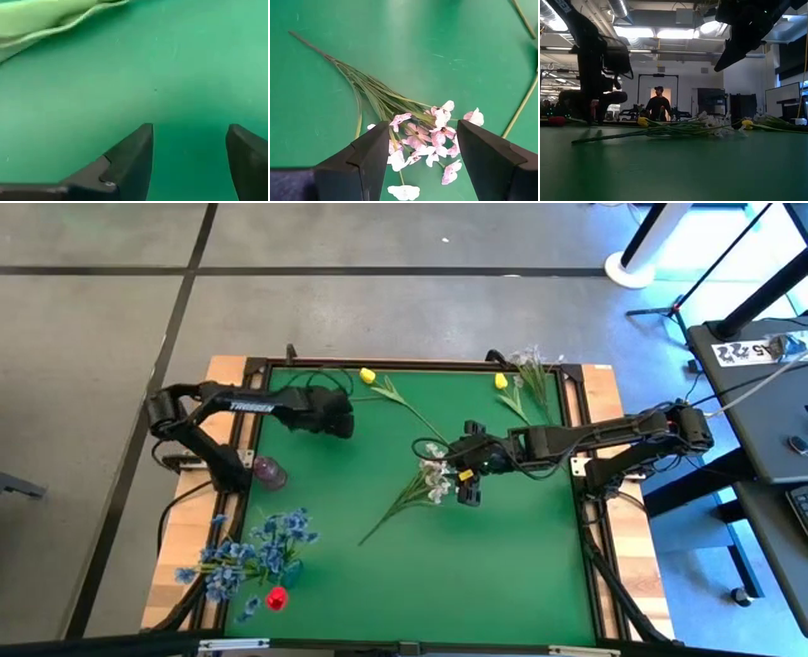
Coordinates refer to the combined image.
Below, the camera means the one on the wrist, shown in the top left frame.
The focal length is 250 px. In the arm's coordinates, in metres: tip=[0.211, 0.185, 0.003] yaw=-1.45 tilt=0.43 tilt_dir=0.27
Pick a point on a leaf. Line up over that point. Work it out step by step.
Leaf: at (42, 13)
Spot straight below the gripper: (182, 135)
Error right in the picture ≈ -0.064 m
Error up in the picture ≈ 0.056 m
Picture right, in the arm's axes = (cos(yaw), sin(yaw)) = (cos(-1.45), sin(-1.45)) = (0.121, -0.993)
Picture up, in the arm's axes = (-sin(yaw), cos(yaw)) = (0.993, 0.121)
Move = error right × picture right + error up × picture up = -0.064 × (0.121, -0.993) + 0.056 × (0.993, 0.121) = (0.048, 0.070) m
Goal = tip + move = (0.211, 0.185) + (0.048, 0.070) = (0.259, 0.255) m
Length of the move = √(0.048² + 0.070²) = 0.085 m
Lined up before the move (within 0.02 m)? 0.085 ≥ 0.02, so no
